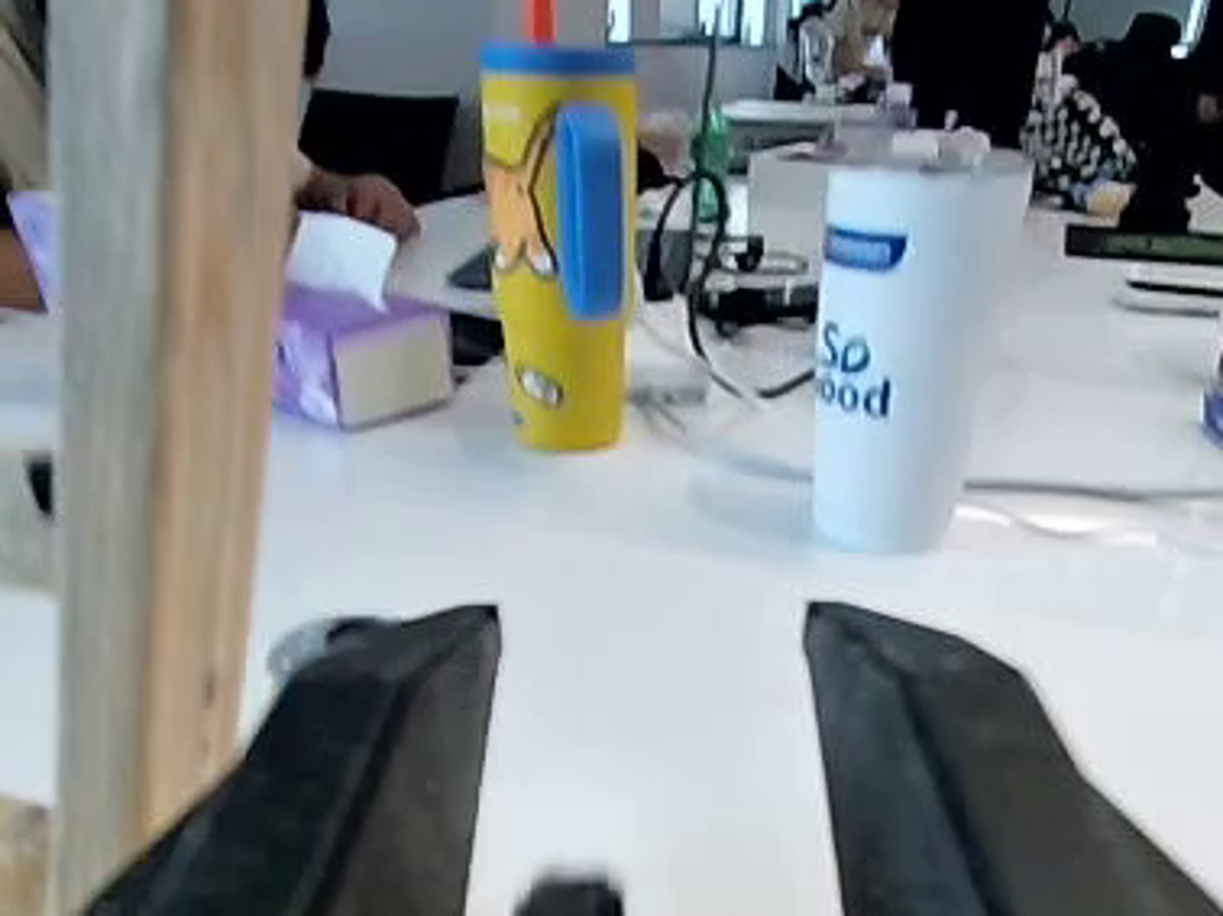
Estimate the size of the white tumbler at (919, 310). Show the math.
Actual span ≈ 16.8 cm
Edge pixels: (898, 551), (932, 164)
Apparent span = √((932 - 898)² + (551 - 164)²) = 388 px
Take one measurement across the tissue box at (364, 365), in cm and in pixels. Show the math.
Actual span ≈ 7.5 cm
Edge pixels: (355, 430), (373, 308)
Apparent span = √((373 - 355)² + (430 - 308)²) = 123 px
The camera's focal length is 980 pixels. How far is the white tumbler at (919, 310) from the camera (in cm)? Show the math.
Distance = focal length × actual span / apparent span = 980 × 16.8 / 388 = 42.4 cm
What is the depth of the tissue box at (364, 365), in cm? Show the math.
Distance = focal length × actual span / apparent span = 980 × 7.5 / 123 = 59.8 cm
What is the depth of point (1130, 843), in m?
0.06
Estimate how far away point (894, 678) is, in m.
0.07
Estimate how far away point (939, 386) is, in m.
0.43
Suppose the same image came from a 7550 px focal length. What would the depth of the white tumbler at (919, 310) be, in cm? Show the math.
Distance = focal length × actual span / apparent span = 7550 × 16.8 / 388 = 326.9 cm
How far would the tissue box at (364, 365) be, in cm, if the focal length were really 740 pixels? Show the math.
Distance = focal length × actual span / apparent span = 740 × 7.5 / 123 = 45.1 cm
